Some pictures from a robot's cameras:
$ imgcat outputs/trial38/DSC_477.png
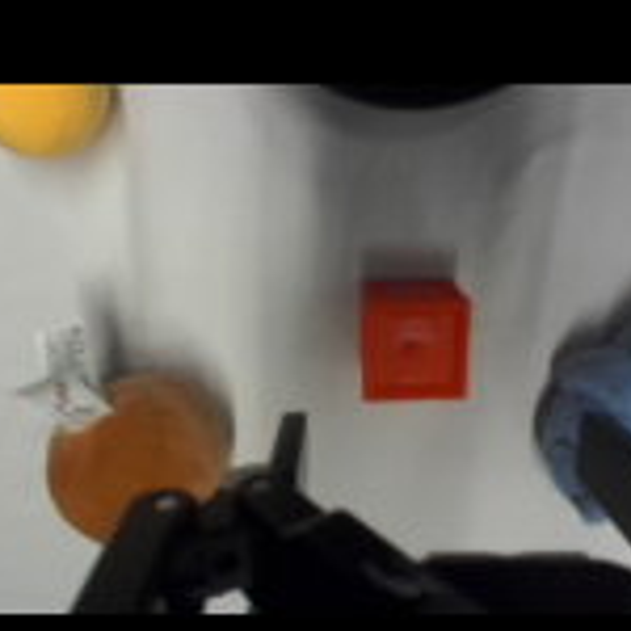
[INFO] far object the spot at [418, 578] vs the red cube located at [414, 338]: The red cube located at [414, 338].
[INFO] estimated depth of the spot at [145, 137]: 0.30 meters.
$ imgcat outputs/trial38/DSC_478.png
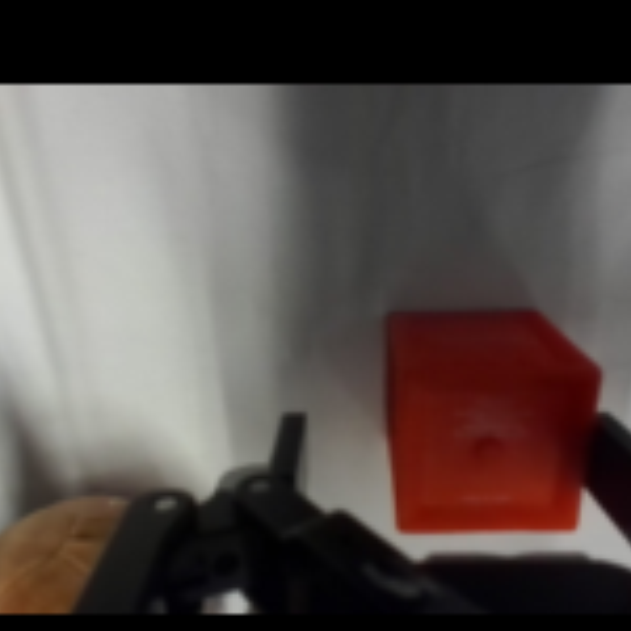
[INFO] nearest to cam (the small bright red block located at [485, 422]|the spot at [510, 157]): The small bright red block located at [485, 422].
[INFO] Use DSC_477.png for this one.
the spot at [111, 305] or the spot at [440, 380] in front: The spot at [440, 380].
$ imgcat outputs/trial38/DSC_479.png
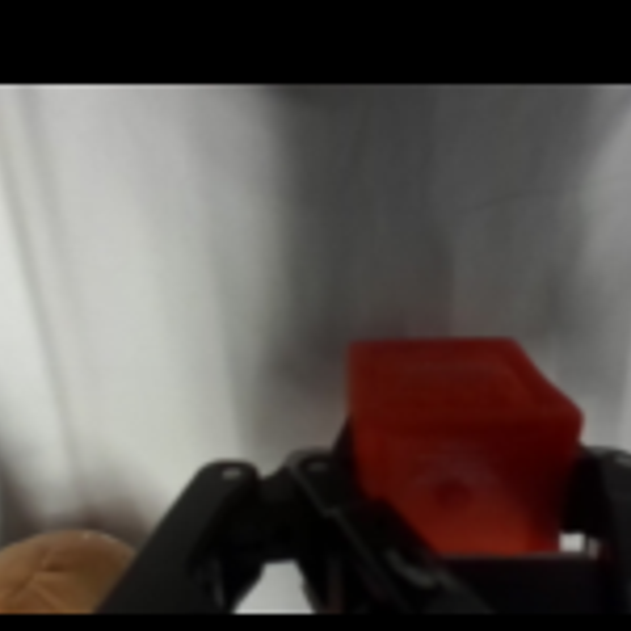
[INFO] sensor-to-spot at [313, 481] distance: 0.11 meters.
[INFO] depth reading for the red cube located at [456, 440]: 0.11 meters.
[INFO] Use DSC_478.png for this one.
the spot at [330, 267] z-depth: 0.19 meters.
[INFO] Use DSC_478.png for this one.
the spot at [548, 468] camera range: 0.14 meters.
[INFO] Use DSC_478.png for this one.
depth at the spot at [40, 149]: 0.18 meters.
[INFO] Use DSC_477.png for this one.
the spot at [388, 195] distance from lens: 0.30 meters.
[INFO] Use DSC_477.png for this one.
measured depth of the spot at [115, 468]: 0.27 meters.
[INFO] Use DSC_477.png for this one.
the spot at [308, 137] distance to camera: 0.30 meters.
